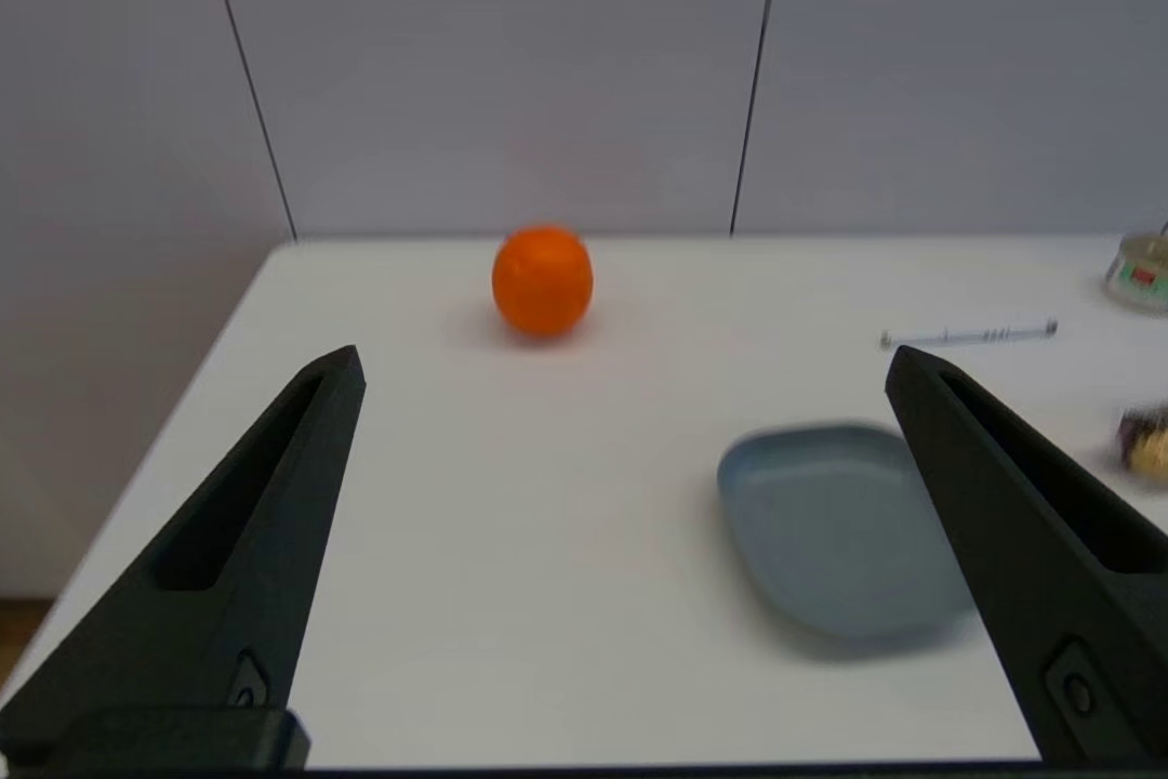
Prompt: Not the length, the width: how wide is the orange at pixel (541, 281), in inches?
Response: 2.8 in

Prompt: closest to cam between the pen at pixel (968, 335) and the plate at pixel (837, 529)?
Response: the plate

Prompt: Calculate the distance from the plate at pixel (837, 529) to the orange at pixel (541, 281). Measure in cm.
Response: 24.7 cm

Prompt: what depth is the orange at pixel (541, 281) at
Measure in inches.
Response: 18.9 in

